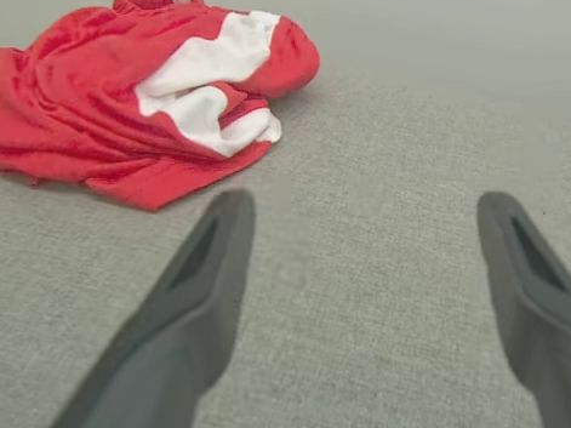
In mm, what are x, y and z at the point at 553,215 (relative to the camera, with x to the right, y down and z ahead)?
(140, 1, 295)

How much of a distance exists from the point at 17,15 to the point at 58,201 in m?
0.707

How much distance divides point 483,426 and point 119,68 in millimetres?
242

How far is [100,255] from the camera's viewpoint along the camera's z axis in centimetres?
26.6

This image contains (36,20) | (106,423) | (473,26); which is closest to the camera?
(106,423)

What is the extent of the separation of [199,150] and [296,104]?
11.3 centimetres

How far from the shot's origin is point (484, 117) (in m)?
0.396

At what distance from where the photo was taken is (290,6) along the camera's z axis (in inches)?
28.89

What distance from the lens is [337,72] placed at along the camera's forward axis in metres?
0.449

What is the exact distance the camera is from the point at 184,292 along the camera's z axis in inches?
3.30

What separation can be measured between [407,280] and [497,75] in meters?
0.529

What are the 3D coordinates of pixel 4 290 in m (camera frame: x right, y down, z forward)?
(-0.107, 0.028, 0.250)

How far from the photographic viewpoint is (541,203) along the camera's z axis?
0.304 metres

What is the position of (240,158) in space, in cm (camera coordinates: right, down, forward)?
(-2.3, -3.0, 31.9)

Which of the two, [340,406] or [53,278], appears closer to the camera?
[340,406]

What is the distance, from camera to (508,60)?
2.235 feet

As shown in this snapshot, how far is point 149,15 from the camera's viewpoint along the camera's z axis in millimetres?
411

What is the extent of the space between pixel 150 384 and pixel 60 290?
0.191 metres

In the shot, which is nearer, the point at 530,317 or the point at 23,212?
the point at 530,317

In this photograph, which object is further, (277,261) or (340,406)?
(277,261)

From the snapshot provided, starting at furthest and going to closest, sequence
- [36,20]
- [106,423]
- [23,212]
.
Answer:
[36,20]
[23,212]
[106,423]

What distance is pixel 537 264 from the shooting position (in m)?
0.083

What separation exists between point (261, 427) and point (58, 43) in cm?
28.8
